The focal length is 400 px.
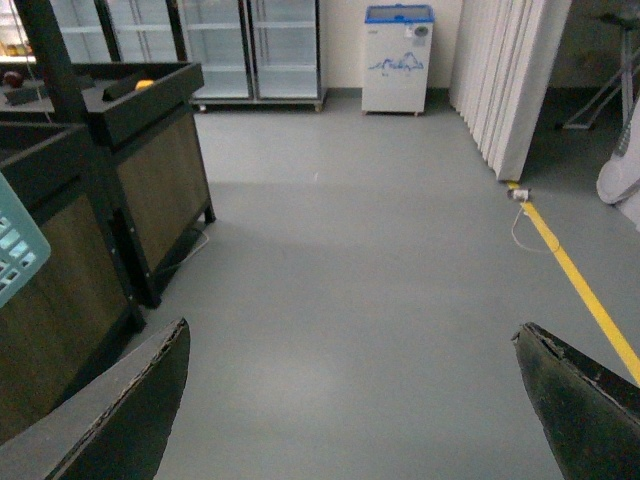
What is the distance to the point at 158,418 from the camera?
8.3 centimetres

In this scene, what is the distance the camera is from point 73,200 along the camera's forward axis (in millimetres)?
973

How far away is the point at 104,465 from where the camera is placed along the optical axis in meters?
0.067

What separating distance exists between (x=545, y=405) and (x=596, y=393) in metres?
0.016

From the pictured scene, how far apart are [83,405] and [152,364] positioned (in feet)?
0.046

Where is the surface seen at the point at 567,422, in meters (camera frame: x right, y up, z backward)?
(0.051, -0.037, -0.082)

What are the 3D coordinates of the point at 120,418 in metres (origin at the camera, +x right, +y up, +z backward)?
(-0.036, -0.031, -0.071)

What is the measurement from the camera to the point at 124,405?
0.071 meters

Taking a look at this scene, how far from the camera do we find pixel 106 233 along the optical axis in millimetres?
1091

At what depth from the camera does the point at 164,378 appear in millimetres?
85

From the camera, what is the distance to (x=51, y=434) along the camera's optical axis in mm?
62

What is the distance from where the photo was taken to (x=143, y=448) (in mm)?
79

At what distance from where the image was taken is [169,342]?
0.285ft

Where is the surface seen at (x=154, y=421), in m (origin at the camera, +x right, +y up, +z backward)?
(-0.034, -0.037, -0.082)
